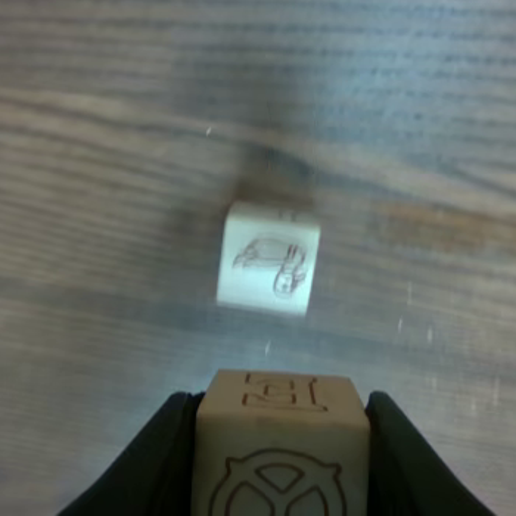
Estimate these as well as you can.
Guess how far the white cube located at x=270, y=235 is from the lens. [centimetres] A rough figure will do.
15 cm
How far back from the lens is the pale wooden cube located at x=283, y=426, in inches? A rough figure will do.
3 in
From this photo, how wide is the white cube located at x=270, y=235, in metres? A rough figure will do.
0.03 m
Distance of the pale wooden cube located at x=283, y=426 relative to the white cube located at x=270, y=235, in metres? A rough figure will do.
0.08 m
